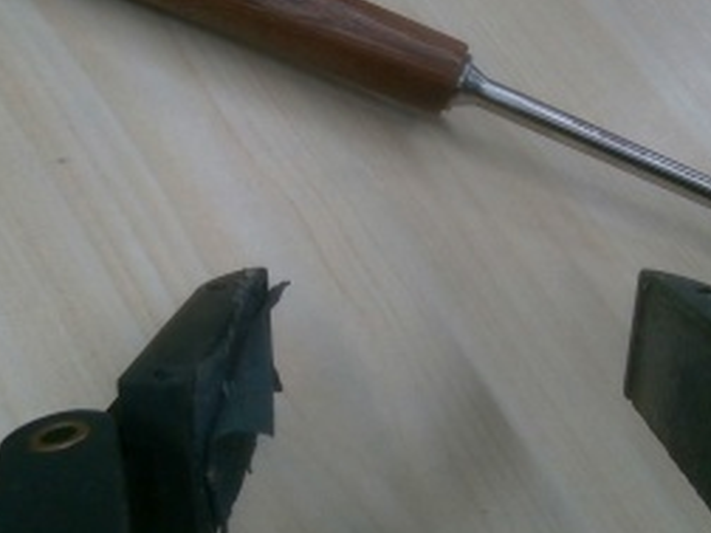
Q1. how about the point at x=385, y=241, is it farther than 9 cm from the camera
Return JSON.
A1. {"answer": true}

Q2. Need to know the nearer one: the point at x=328, y=311 or the point at x=444, y=128. Return JSON.
A2. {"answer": "point at x=328, y=311"}

Q3. Depth of the point at x=557, y=187 from the viewer, in centimetres? Return JSON.
A3. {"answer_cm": 15.2}

Q4. Need to know if the point at x=55, y=404 is further from the camera than the point at x=379, y=229. Return JSON.
A4. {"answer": false}

Q5. What is the Euclidean distance between the point at x=385, y=241 and the point at x=444, y=128, in centimetres? Return JSON.
A5. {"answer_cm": 3.6}

